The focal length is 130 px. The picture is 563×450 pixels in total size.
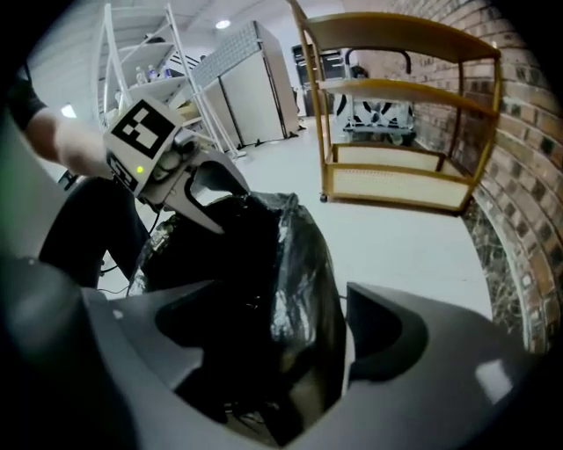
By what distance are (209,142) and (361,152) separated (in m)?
1.249

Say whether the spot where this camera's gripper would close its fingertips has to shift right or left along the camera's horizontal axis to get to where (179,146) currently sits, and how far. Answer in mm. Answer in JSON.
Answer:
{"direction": "left", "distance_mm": 111}

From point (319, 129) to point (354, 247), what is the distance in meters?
0.420

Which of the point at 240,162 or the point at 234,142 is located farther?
the point at 234,142

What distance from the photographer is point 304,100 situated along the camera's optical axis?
3.614m

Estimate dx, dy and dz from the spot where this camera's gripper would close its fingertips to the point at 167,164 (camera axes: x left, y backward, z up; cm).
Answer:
(12.4, -0.9, 11.4)

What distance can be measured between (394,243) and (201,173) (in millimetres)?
559

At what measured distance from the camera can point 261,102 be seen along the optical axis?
1.518 meters

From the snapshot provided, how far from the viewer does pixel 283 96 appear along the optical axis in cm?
154.3

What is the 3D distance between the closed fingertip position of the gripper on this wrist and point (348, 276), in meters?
0.327

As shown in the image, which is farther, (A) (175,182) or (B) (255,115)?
(B) (255,115)

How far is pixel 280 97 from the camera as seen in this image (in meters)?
1.463

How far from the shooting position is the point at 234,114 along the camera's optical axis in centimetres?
181.9

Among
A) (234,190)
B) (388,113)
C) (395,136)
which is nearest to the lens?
(234,190)

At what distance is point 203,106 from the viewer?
0.857m

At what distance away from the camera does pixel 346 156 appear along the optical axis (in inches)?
25.72

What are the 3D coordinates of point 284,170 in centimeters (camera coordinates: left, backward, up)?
(-0.9, -97.0, 36.0)

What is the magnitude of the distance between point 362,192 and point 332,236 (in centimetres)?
22.1

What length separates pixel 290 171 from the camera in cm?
93.1

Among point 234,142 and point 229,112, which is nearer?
point 229,112

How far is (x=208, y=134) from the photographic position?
104.3cm

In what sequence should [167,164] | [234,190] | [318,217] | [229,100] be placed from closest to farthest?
[167,164] → [234,190] → [318,217] → [229,100]

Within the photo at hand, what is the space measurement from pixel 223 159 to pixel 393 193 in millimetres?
570

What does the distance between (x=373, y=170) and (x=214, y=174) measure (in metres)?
0.489

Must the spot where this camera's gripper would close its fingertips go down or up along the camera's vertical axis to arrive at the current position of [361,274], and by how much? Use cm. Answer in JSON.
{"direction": "down", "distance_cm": 11.0}

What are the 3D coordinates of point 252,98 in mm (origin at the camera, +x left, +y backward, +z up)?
(458, -1518, 1747)

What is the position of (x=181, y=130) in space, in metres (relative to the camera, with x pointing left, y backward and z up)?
(0.120, -0.116, 0.104)
